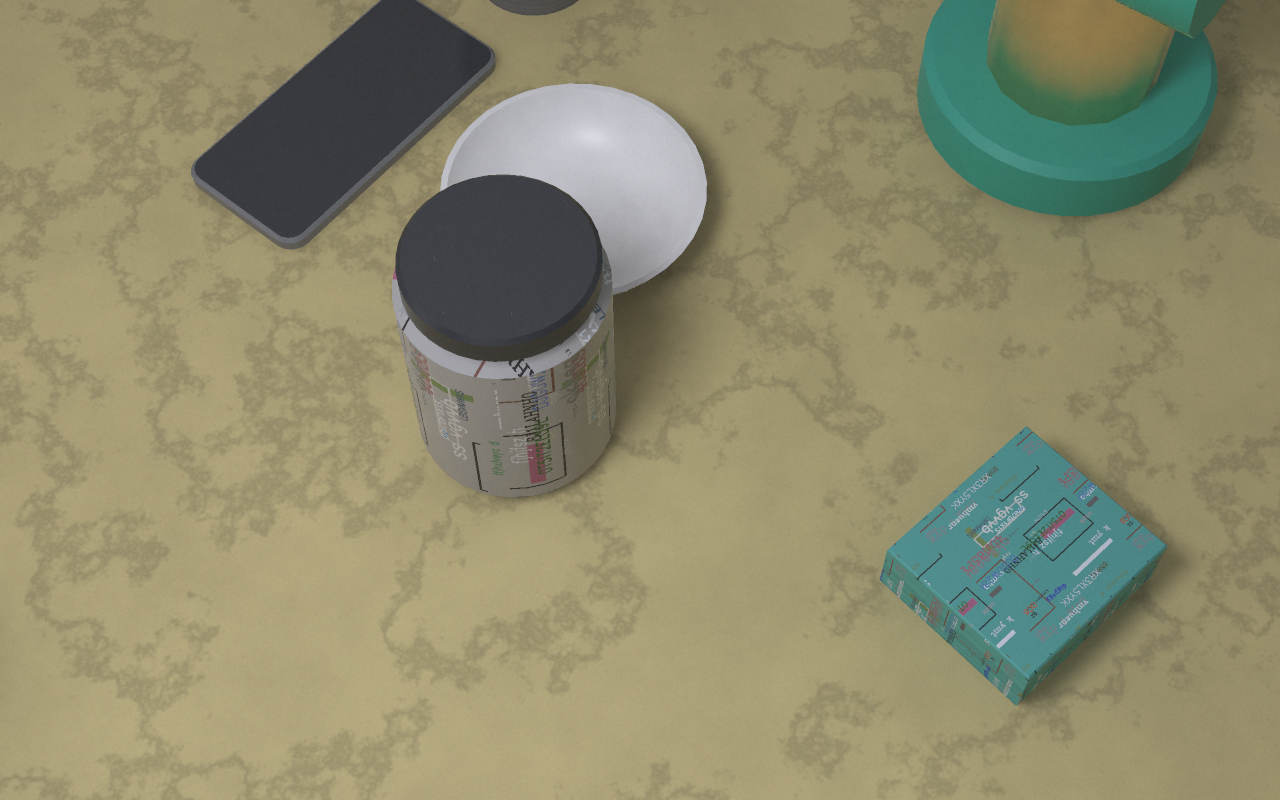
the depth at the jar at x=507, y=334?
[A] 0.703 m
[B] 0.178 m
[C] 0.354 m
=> A
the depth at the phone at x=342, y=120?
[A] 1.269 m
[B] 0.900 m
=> B
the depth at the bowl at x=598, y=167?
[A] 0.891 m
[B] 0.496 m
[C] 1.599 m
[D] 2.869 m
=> A
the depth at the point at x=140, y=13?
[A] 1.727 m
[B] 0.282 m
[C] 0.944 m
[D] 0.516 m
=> C
